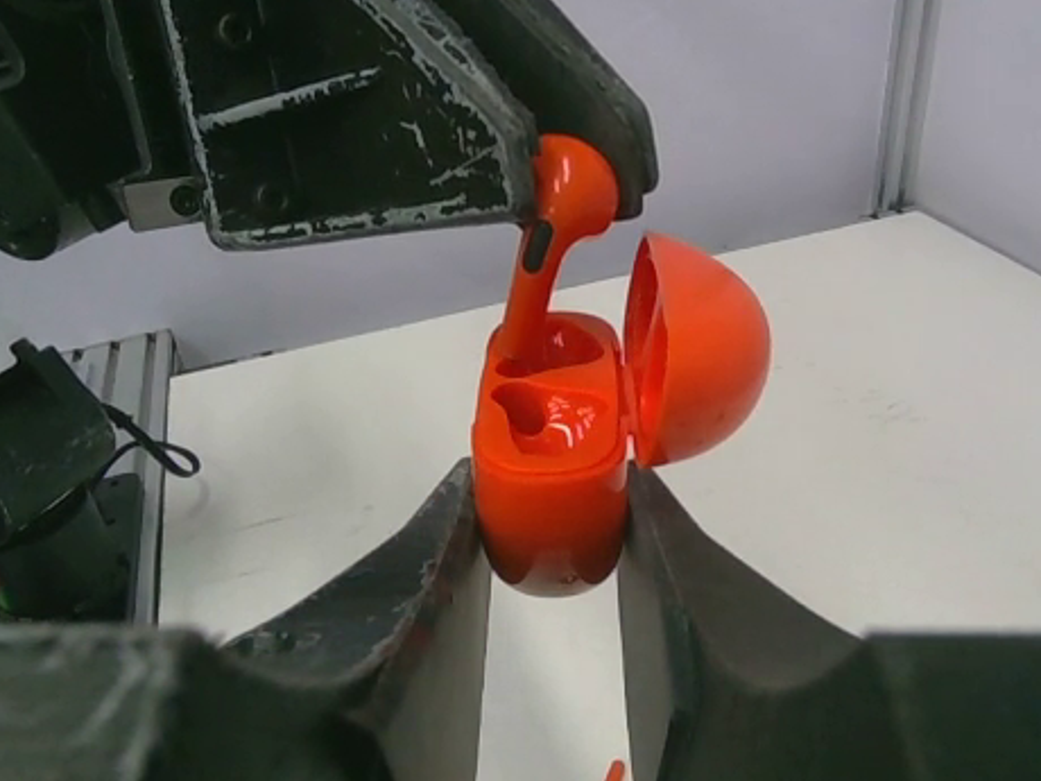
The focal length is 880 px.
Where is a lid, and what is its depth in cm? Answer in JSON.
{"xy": [693, 333], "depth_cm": 10.8}
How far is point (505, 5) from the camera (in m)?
0.135
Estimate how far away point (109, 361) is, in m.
0.718
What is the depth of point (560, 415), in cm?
12.2
